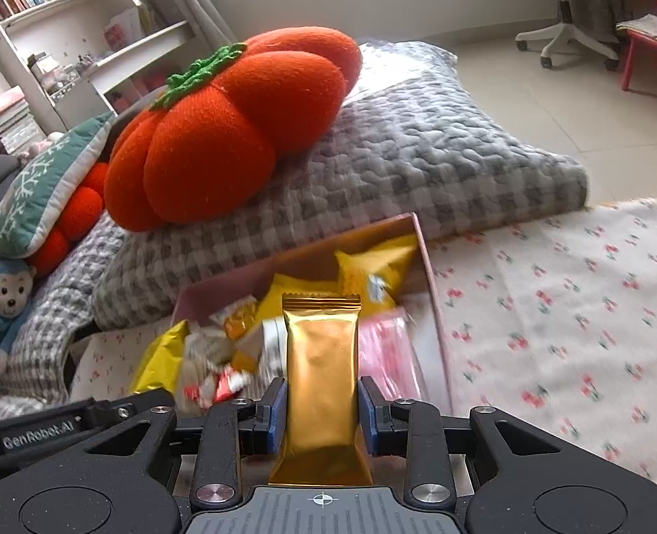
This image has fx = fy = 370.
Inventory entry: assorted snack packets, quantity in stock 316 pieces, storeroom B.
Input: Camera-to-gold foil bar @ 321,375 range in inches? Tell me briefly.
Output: Close to 5.4 inches.
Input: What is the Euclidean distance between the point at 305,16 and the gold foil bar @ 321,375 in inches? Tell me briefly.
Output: Best guess: 82.5 inches.
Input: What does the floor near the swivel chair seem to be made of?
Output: It seems to be made of smooth, pale tiles.
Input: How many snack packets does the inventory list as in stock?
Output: The inventory lists 316 pieces in stock.
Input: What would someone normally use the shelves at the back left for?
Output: They are normally used for storing and displaying things such as books and small items.
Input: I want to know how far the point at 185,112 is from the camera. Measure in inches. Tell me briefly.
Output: 13.2 inches.
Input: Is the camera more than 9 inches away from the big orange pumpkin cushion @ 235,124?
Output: yes
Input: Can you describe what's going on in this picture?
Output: A black gripper is holding up a shiny wrapped item over an open container of assorted packets. Behind it are a quilted checked cushion or pad, a large pumpkin-shaped plush and other soft things, with shelves and the base of a swivel chair further back.
